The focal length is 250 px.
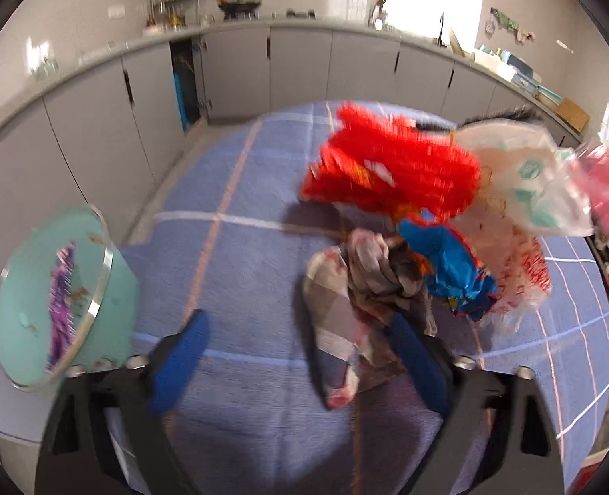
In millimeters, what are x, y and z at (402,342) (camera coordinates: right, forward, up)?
(42, 95, -41)

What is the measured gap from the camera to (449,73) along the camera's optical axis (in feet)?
3.838

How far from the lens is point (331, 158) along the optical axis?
140 mm

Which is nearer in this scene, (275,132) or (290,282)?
(290,282)

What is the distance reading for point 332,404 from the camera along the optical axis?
95 millimetres

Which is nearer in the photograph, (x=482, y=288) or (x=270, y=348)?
(x=482, y=288)

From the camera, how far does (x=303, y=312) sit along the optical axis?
0.132 meters

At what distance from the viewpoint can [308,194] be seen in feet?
0.579

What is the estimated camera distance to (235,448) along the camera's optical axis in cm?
8.0

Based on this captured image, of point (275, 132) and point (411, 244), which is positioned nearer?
point (411, 244)

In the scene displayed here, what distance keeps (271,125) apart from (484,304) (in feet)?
0.900

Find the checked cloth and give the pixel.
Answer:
[350,298]

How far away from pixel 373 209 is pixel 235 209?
0.319 feet

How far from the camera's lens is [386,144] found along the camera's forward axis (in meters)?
0.121

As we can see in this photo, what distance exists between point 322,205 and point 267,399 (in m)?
0.142

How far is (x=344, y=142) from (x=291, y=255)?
0.256 ft

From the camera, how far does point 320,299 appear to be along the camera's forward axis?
0.383 feet

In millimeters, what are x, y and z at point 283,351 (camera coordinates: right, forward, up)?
(-10, 116, -52)
